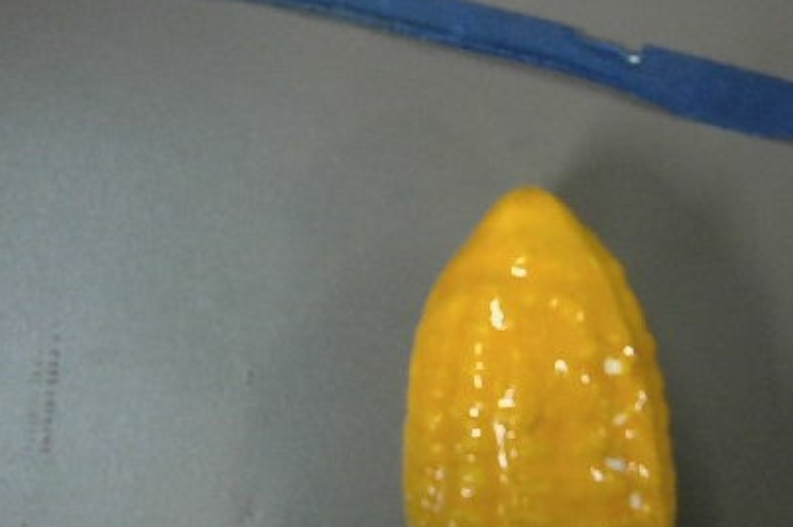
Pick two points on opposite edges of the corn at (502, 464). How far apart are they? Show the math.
Real size ~ 3.8 cm
Edge pixels: (404, 464), (670, 464)
Apparent size = 670 - 404 = 266 px
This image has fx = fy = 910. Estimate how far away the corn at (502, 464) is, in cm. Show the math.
Depth = focal length * real size / apparent size = 910 * 3.8 / 266 = 13.0 cm
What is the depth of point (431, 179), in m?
0.152
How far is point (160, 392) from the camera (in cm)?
16.3
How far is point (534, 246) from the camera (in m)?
0.128
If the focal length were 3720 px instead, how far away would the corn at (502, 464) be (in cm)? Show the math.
Depth = focal length * real size / apparent size = 3720 * 3.8 / 266 = 53.1 cm
